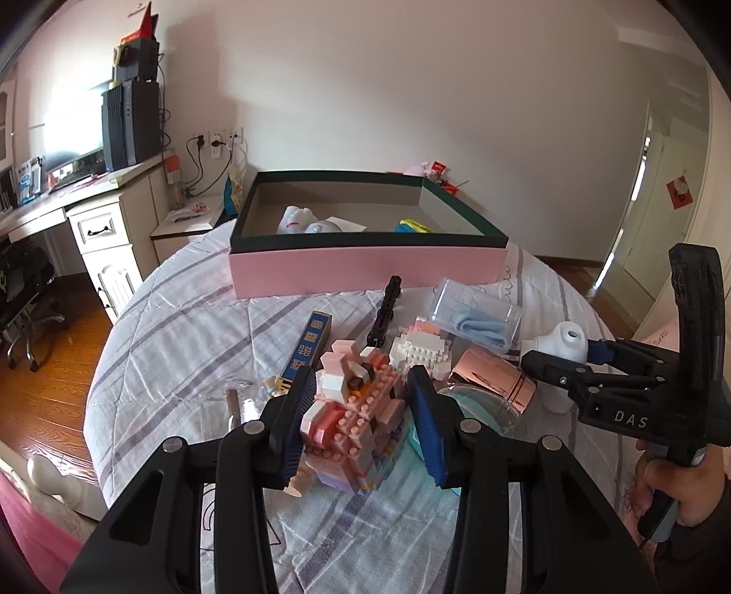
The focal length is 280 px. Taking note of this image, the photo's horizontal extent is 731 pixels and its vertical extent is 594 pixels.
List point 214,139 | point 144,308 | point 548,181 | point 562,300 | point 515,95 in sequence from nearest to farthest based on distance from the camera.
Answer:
1. point 144,308
2. point 562,300
3. point 214,139
4. point 515,95
5. point 548,181

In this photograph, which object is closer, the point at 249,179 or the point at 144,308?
the point at 144,308

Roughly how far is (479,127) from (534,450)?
5.716ft

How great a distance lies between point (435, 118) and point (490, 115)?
382mm

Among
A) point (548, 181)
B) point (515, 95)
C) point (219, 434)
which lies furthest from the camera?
point (548, 181)

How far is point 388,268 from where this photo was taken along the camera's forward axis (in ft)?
0.850

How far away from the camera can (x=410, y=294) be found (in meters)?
0.268

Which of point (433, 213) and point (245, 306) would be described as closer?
point (245, 306)

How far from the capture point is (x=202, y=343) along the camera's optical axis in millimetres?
190

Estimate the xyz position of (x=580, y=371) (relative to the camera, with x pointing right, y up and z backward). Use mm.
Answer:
(133, -42, -126)

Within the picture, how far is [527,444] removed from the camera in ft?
0.218

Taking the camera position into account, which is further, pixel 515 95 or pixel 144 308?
pixel 515 95

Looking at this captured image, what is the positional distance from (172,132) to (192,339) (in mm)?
1393

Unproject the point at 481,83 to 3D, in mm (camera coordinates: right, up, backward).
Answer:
(692, 1225, -1119)

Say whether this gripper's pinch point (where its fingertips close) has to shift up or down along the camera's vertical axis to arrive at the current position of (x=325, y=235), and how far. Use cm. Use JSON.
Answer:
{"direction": "up", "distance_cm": 8.9}

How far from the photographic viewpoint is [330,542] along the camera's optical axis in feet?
0.324

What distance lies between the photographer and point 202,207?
102.7 centimetres

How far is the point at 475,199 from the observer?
5.219 feet

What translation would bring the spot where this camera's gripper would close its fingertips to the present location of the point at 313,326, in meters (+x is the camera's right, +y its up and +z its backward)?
(-0.032, 0.017, -0.067)

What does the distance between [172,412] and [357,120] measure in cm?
141.7

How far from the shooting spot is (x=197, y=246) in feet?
0.988

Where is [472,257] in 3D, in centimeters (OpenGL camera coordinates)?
(11.8, 4.4, -27.3)

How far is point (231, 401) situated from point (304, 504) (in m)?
0.073

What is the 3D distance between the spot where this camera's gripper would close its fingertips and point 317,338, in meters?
0.066

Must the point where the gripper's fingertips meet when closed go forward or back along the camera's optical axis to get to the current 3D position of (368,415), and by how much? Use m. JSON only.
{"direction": "back", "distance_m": 0.043}

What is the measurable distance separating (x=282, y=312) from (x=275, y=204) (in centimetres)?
25.0

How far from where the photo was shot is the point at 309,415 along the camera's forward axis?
0.086 m
